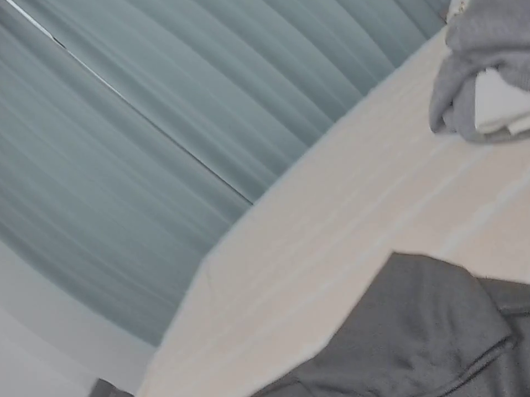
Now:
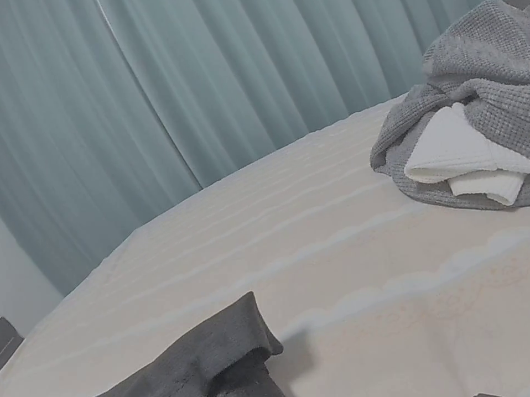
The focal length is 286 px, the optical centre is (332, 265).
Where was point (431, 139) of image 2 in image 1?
[484, 101]
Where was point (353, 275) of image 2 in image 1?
[471, 200]
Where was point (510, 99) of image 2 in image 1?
out of view
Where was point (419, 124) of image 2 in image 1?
[464, 90]
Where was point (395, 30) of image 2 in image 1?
[376, 3]
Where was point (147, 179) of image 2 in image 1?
[197, 212]
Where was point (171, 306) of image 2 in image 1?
[323, 277]
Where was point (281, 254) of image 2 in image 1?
[403, 210]
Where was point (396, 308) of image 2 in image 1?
[510, 205]
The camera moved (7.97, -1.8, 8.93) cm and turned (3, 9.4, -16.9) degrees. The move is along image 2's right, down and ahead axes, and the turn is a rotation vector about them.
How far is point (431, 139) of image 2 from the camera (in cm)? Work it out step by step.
Match in image 1: (484, 101)
Lens distortion: too large to triangulate
Depth ≈ 18.1 cm
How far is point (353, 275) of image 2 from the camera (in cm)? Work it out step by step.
Match in image 1: (471, 200)
Lens distortion: too large to triangulate
Depth ≈ 16.6 cm
